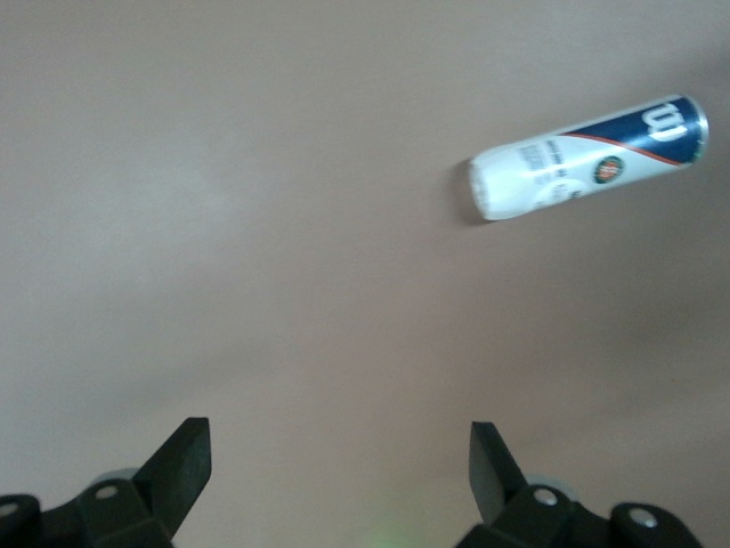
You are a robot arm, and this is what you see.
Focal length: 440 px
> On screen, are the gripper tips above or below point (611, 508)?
above
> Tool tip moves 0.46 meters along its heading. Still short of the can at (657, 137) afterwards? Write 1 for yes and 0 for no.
0
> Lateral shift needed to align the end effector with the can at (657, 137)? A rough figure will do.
right: 11 inches
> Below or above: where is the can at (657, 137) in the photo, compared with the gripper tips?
above
